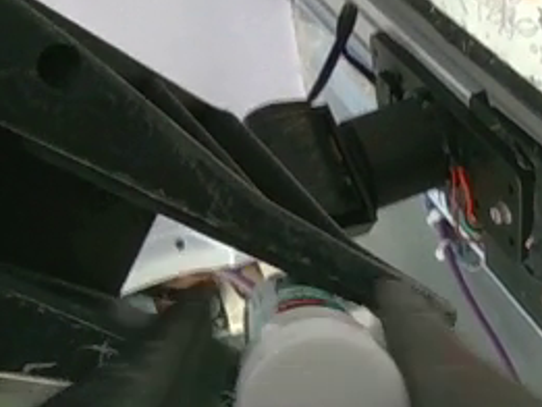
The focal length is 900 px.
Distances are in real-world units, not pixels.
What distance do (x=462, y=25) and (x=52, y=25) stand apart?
15.87 inches

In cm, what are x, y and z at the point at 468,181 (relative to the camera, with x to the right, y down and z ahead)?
(12.4, -1.4, 55.9)

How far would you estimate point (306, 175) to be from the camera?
526 mm

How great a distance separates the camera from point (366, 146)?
0.557m

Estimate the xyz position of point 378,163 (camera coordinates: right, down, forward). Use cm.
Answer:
(6.7, -2.5, 55.5)

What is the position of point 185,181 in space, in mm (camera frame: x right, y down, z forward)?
(-14, -4, 153)

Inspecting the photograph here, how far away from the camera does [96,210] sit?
0.616 ft

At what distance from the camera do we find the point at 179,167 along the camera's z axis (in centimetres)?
15.3

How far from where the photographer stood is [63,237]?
0.609ft

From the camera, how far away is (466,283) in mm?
647

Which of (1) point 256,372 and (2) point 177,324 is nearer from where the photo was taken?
(1) point 256,372

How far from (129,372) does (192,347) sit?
0.035 m

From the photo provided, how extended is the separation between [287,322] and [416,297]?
0.042 meters

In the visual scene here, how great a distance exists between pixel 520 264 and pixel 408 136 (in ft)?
0.344

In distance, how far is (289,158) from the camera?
52.7 centimetres

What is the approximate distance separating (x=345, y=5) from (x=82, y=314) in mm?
547

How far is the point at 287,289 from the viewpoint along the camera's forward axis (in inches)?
5.56

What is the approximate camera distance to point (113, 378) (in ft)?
0.319
